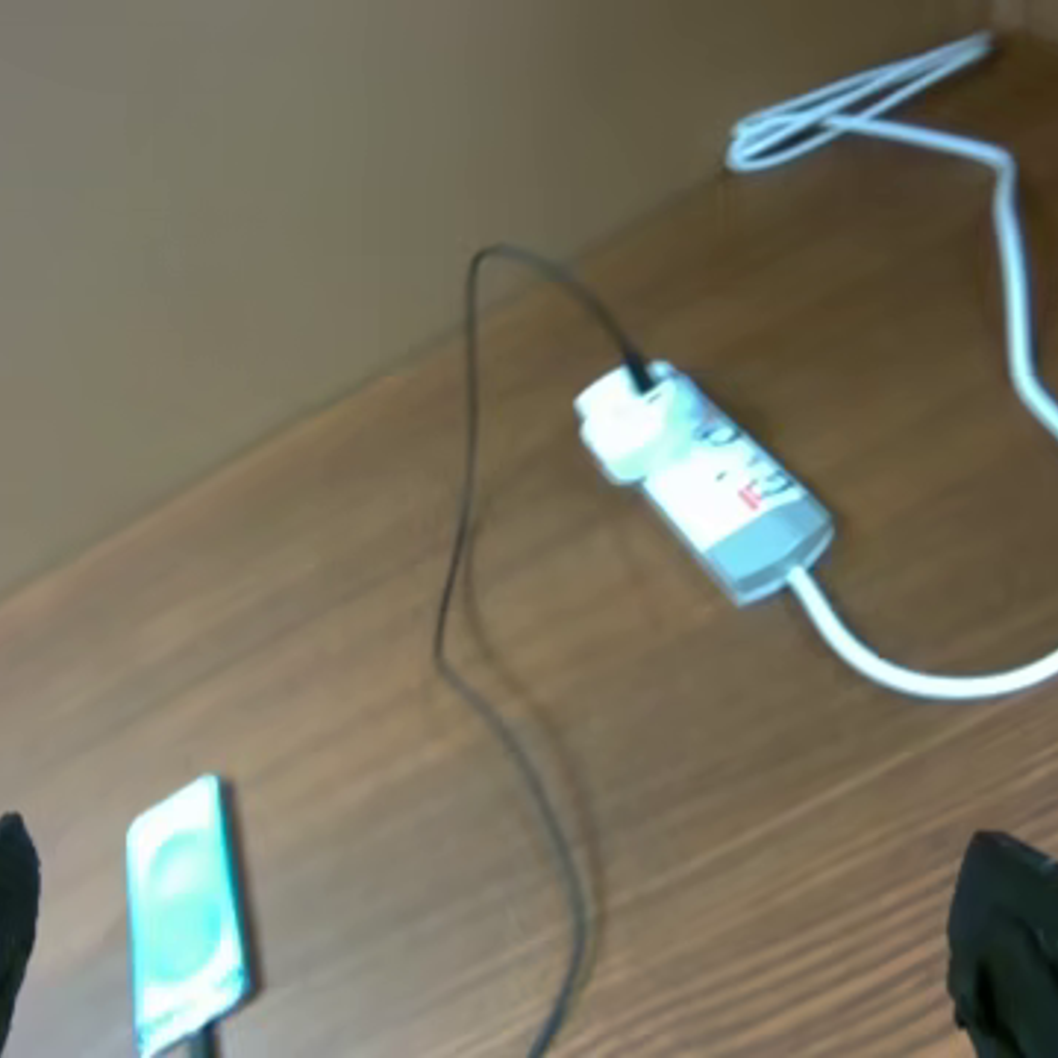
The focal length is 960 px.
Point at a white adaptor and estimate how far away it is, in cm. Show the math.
Pixel: (668, 445)
Edges: (662, 513), (743, 432)
Size in pixels = sqrt((743 - 662)^2 + (513 - 432)^2) = 115 px
Physical size ≈ 7.1 cm
Distance from the camera = focal length * physical size / size in pixels = 960 * 7.1 / 115 = 59.3 cm
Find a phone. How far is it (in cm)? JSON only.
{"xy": [192, 980], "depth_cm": 50.1}
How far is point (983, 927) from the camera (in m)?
0.089
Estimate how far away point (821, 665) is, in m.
0.473
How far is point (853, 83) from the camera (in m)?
0.756
